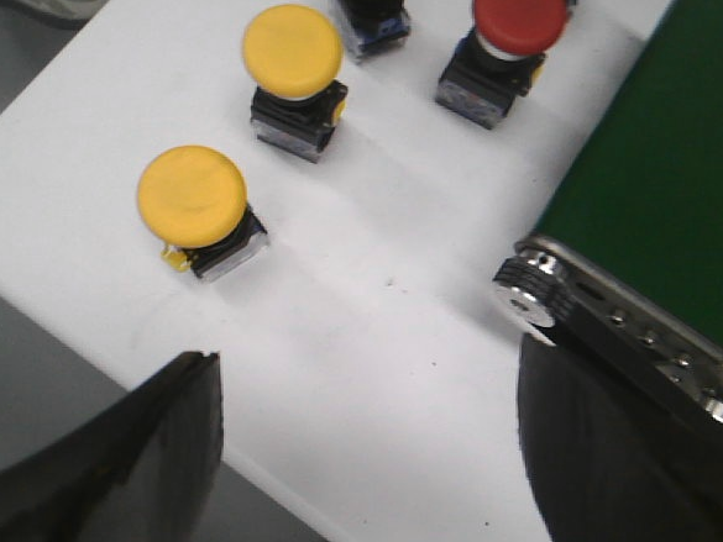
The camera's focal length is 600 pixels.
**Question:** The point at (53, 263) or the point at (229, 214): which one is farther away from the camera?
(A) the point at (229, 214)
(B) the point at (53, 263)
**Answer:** B

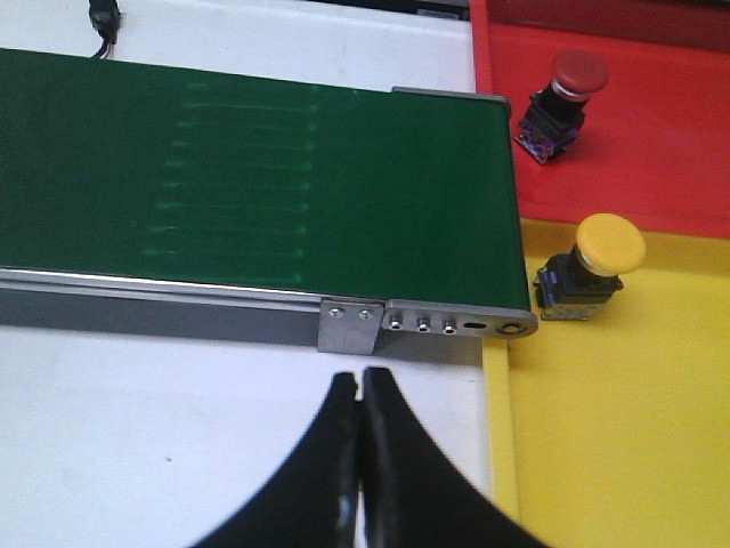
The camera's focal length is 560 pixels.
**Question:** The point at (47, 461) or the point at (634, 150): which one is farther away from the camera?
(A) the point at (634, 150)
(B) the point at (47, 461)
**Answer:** A

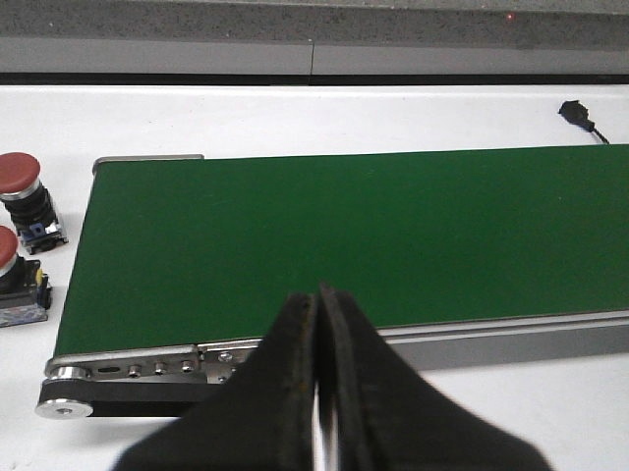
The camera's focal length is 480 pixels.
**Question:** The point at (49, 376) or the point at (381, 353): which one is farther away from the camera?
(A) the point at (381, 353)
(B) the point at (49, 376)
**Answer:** B

